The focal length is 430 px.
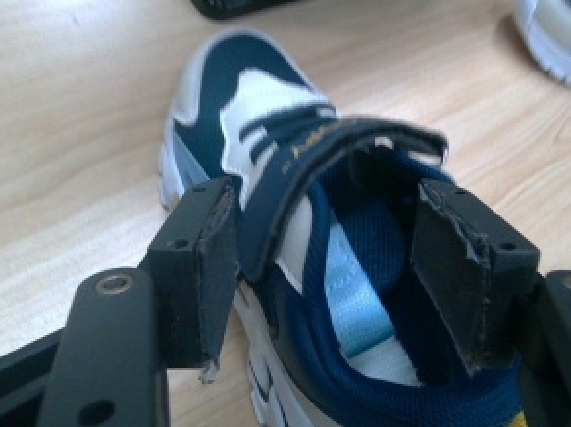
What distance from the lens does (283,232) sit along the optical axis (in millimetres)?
130

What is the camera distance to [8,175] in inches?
7.85

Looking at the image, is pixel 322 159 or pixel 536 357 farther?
pixel 322 159

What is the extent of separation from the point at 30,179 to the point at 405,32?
0.879 feet

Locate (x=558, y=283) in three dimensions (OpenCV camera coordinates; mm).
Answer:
(46, 12, 70)

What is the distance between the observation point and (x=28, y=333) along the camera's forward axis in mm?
173

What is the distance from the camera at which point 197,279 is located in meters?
0.079

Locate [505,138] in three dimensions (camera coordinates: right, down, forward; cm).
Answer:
(15.4, -5.3, 29.3)

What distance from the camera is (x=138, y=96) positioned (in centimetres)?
23.5

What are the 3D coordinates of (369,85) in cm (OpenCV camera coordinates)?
(5.7, -8.6, 28.3)

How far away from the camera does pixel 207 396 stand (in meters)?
0.178

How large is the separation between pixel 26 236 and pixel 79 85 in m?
0.088

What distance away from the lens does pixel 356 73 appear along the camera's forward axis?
0.285 meters

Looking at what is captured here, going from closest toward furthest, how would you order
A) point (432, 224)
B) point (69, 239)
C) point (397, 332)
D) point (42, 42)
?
point (432, 224) → point (397, 332) → point (69, 239) → point (42, 42)

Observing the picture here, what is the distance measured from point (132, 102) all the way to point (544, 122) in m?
0.288

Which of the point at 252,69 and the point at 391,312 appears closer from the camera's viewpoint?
the point at 391,312

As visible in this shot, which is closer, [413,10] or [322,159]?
[322,159]

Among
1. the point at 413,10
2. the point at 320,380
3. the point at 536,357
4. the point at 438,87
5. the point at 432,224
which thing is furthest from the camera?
the point at 413,10

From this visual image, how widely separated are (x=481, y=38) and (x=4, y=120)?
0.337m

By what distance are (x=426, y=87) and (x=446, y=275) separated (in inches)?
9.32

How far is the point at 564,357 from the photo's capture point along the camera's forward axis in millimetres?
60

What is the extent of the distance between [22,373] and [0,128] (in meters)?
0.184

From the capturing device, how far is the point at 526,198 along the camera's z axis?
0.273 metres
